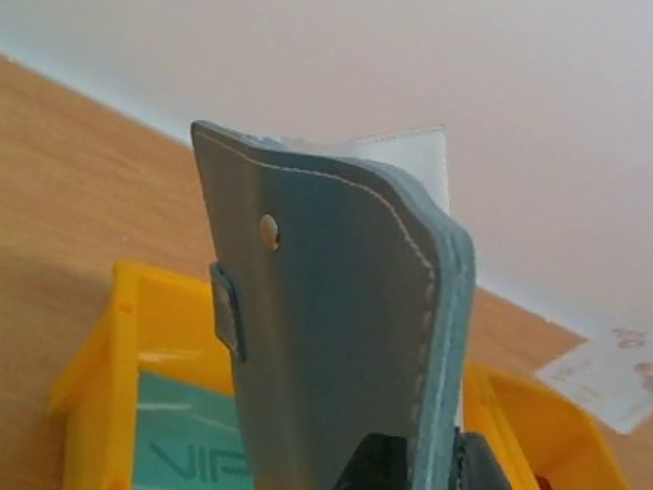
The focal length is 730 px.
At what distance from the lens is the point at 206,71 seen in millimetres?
628

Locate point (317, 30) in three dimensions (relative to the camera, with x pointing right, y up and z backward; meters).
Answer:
(-0.007, 0.182, -0.613)

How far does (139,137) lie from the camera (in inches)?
23.63

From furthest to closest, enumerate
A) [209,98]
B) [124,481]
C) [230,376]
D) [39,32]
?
[209,98] > [39,32] > [230,376] > [124,481]

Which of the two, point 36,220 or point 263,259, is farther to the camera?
point 36,220

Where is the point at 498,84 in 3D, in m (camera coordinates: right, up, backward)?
(0.161, 0.151, -0.660)

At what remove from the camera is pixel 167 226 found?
0.54m

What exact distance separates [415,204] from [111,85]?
0.58 meters

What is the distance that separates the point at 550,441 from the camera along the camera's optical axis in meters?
0.52

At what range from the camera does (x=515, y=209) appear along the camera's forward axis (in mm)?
753

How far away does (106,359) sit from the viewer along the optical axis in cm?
33.6

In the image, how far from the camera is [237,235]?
169mm

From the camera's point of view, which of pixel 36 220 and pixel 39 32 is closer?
pixel 36 220

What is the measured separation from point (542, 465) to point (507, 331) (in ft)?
0.73

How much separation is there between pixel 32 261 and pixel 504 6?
1.403ft

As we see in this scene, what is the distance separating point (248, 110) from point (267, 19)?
3.35 inches

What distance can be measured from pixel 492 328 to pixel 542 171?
0.17 m

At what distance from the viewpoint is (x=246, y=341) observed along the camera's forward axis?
0.18 metres

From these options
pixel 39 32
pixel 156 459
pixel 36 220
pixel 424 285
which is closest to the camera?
pixel 424 285

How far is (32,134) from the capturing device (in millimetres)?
524

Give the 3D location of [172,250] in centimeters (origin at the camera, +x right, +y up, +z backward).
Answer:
(-10.5, -0.3, -52.1)

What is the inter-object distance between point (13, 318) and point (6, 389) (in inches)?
1.81
